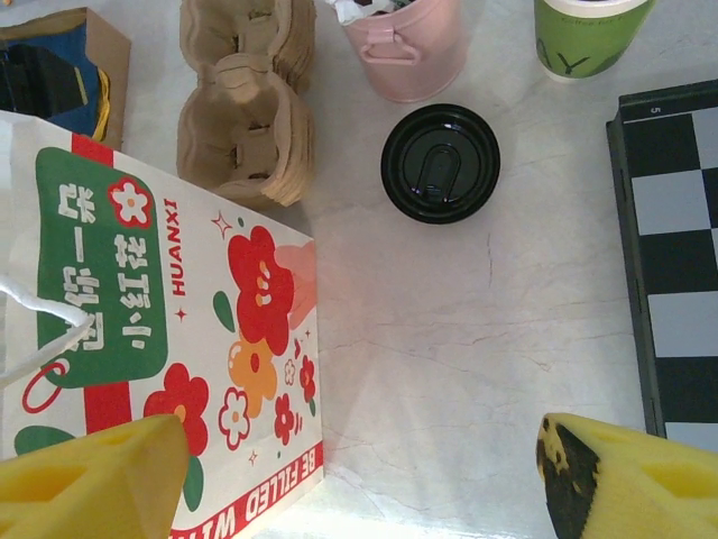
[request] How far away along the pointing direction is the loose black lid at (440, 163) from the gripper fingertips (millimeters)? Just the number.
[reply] 286
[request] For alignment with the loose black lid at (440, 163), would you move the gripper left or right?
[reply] right
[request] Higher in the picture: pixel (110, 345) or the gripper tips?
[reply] pixel (110, 345)
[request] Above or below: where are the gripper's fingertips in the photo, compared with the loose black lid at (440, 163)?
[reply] below
